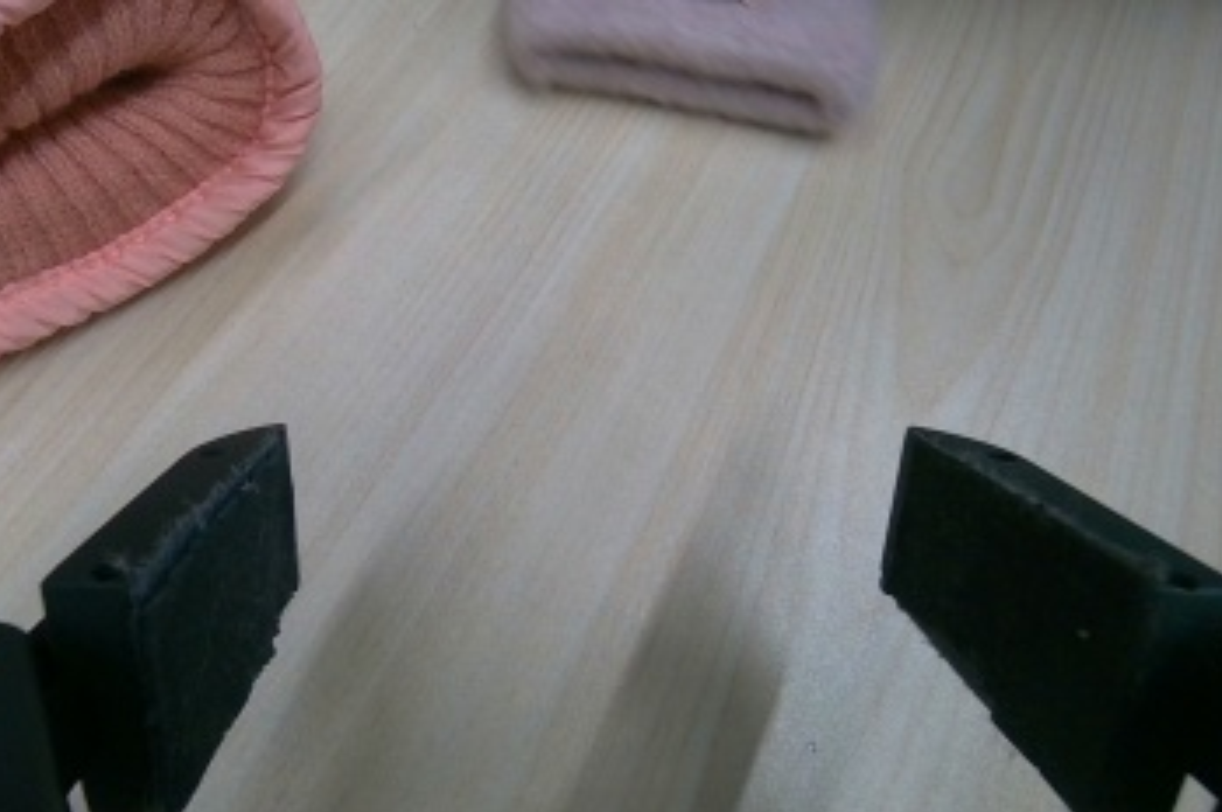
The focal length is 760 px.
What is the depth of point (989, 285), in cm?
15.6
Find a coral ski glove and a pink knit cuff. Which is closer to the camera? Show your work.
Coral ski glove: at (47, 173), depth ≈ 12.0 cm
Pink knit cuff: at (691, 54), depth ≈ 16.1 cm
Compare the depths: 12.0 < 16.1
Closer: coral ski glove
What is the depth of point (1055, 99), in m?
0.183
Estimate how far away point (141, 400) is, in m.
0.129
